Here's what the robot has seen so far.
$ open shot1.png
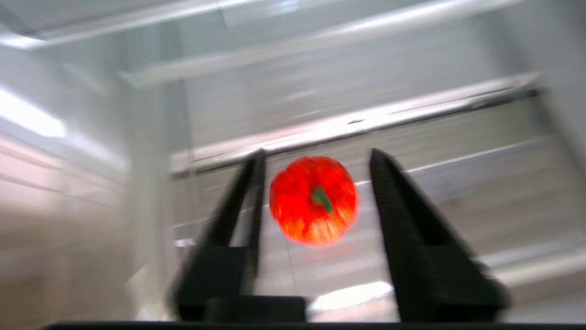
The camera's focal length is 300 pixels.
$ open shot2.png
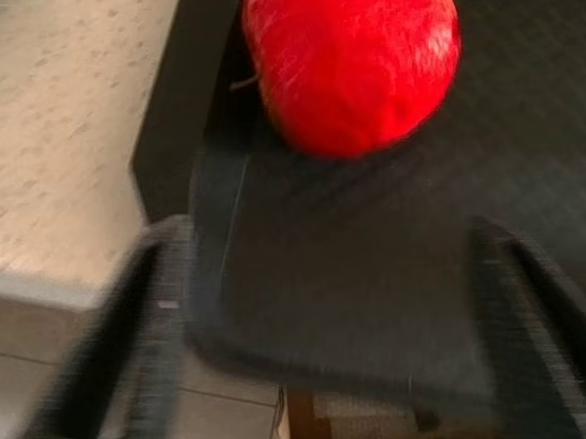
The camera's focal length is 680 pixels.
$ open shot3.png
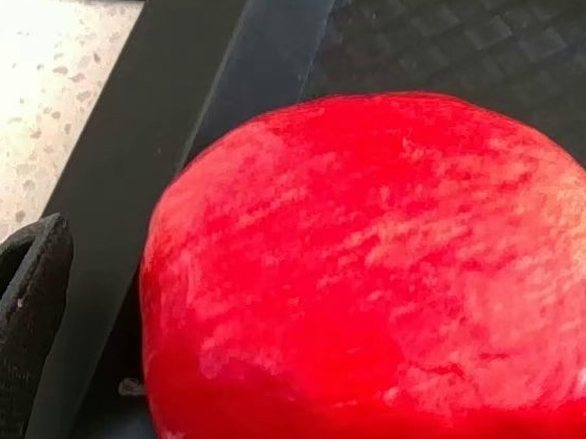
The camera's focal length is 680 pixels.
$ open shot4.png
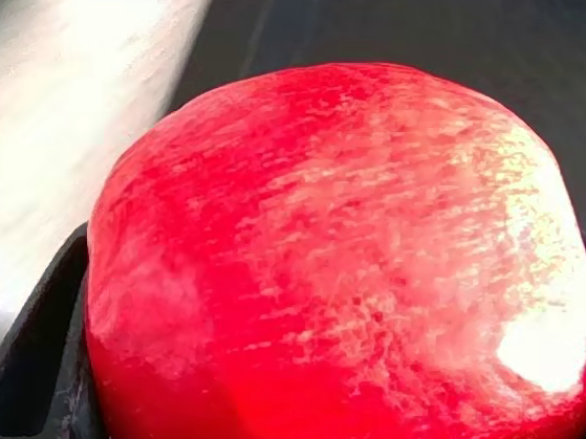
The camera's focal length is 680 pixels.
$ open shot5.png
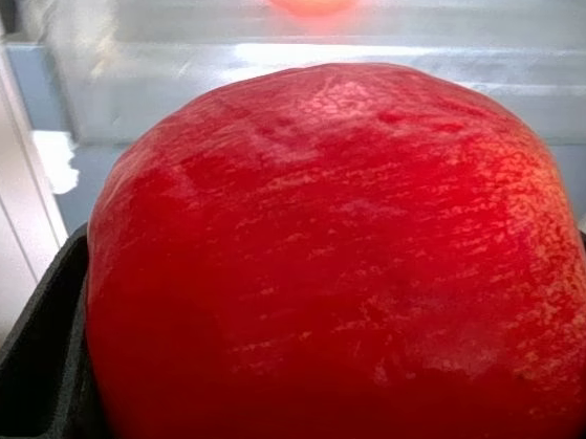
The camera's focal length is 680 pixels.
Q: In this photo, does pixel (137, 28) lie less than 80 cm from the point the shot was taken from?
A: yes
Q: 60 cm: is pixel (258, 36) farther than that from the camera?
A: no
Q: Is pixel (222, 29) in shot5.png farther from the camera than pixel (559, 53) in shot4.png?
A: yes
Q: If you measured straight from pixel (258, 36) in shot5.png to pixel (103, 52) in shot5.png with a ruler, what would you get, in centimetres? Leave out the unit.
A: 8.6
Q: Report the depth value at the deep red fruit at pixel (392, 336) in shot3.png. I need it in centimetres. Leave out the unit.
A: 7.9
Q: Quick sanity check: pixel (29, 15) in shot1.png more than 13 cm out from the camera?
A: yes
